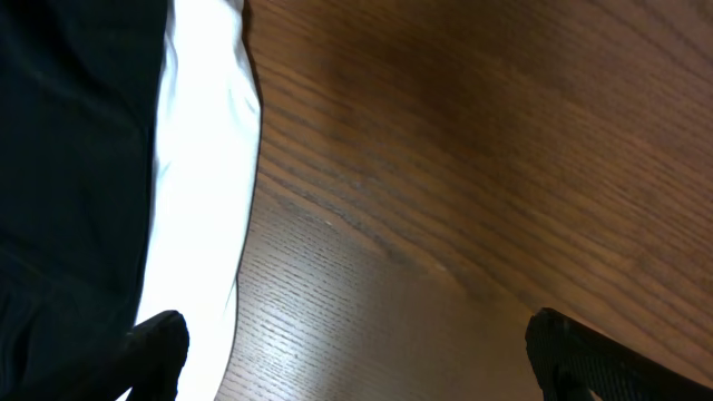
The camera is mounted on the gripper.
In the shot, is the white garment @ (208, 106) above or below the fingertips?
Above

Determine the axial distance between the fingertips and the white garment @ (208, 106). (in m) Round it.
Around 0.15m

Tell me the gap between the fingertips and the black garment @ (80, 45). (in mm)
Around 224mm

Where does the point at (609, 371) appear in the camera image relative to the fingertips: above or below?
Below

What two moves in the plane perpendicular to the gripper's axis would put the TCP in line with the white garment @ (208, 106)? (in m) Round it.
Left: 0.09m, up: 0.03m

